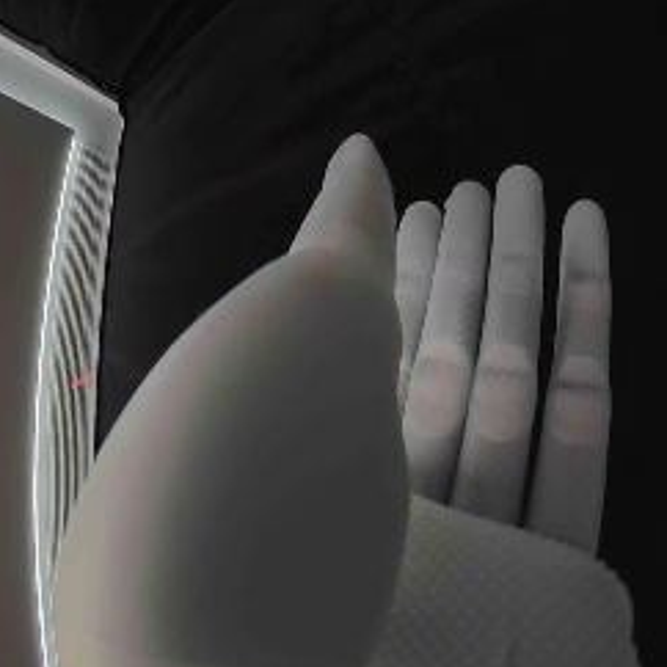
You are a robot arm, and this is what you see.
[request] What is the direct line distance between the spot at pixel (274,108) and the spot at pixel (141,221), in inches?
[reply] About 27.4 inches, straight-line.
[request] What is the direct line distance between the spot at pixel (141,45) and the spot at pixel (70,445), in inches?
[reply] About 56.7 inches, straight-line.
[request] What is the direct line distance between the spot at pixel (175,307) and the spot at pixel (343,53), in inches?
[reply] About 27.8 inches, straight-line.
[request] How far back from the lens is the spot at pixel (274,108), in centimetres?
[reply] It's about 83.6 centimetres away.
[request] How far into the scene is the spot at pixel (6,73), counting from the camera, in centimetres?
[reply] 106.3 centimetres from the camera.
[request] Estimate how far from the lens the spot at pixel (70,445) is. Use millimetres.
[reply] It's 1212 millimetres away.
